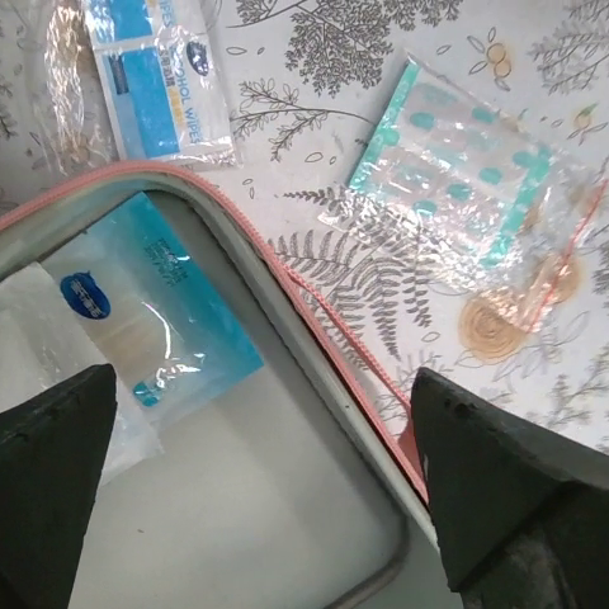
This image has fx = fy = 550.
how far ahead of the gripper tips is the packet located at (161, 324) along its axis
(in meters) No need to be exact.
0.07 m.
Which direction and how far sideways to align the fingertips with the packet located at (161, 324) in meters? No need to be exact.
Left by 0.05 m.
